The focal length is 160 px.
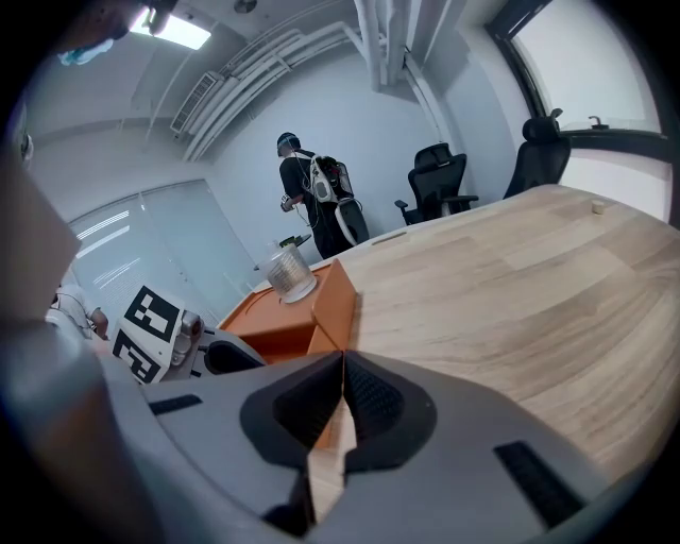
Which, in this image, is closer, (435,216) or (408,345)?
(408,345)

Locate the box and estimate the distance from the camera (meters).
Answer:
(302,307), 0.215 meters

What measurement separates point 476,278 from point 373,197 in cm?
187.1

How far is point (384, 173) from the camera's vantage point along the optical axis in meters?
1.673

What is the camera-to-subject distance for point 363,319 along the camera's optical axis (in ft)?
0.784

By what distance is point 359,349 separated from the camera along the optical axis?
195 mm

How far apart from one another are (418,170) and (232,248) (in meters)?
2.529

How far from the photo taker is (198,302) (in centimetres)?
153.9

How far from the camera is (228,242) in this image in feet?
6.939

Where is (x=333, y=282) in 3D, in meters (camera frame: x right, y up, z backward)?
(-0.014, -0.016, -0.236)

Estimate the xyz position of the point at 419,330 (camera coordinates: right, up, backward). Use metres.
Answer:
(0.093, -0.073, -0.178)

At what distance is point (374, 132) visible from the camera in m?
1.470

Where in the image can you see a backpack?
(322, 182)

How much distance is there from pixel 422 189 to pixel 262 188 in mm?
1996

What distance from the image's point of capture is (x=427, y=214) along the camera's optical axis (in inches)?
48.37

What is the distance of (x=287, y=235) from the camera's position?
2.207m

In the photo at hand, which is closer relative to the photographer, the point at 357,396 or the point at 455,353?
the point at 357,396

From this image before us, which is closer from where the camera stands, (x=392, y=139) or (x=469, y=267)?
(x=469, y=267)

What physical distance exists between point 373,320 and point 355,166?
1.966 m
